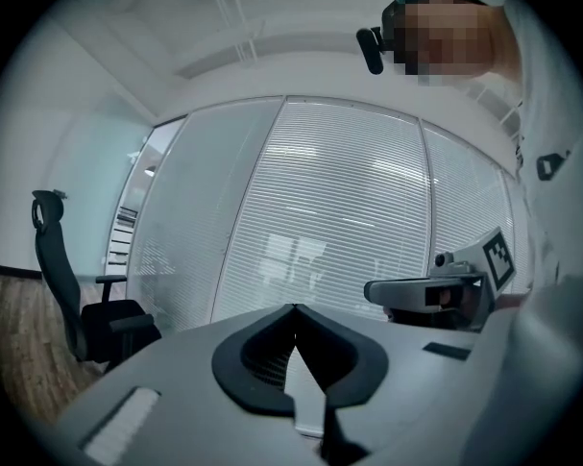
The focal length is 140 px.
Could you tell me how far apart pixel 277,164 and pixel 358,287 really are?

~832 millimetres

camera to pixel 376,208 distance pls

Approximately 704 millimetres.

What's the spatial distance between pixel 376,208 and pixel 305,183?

It's about 410 millimetres.

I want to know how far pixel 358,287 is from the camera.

649 millimetres or so.

